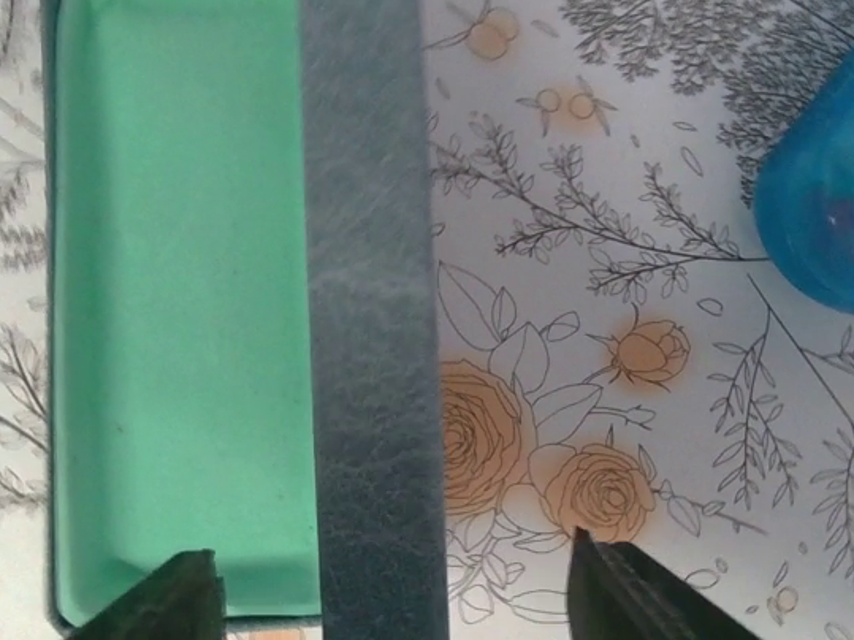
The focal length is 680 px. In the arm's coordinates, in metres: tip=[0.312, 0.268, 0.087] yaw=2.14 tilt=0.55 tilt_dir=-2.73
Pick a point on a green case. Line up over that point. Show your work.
Green case: at (181, 284)
Going straight down, the gripper lands at: (409, 586)
Offset right in the image ≈ -0.052 m
Offset up in the image ≈ 0.057 m
Image right, in the arm's axes = (cos(yaw), sin(yaw)) = (cos(2.14), sin(2.14)) = (-0.539, 0.842)
Image up, in the arm's axes = (-sin(yaw), cos(yaw)) = (-0.842, -0.539)
Move = offset right × image right + offset up × image up = -0.052 × (-0.539, 0.842) + 0.057 × (-0.842, -0.539) = (-0.020, -0.075) m
Target = tip + move = (0.312, 0.268) + (-0.020, -0.075) = (0.292, 0.193) m
Distance to move = √((-0.020)² + (-0.075)²) = 0.078 m
Lined up before the move (within 0.02 m)? 0.078 ≥ 0.02, so no
